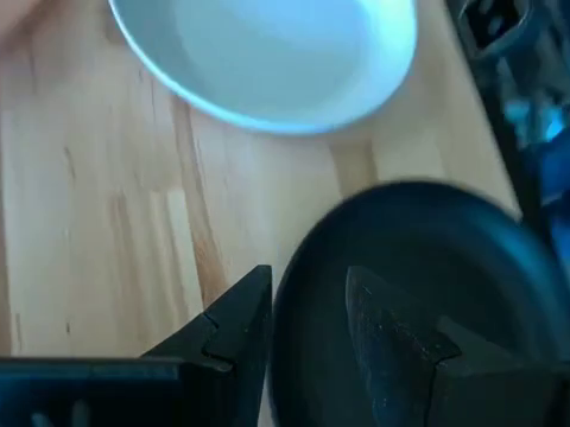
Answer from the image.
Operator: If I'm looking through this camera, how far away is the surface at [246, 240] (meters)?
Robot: ~0.219 m.
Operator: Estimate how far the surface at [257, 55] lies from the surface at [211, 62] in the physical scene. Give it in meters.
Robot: ~0.031 m.
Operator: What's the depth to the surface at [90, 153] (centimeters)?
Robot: ~20.7 cm.
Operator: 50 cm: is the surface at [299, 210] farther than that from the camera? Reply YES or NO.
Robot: NO.
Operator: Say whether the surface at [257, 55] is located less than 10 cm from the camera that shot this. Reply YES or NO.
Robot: NO.
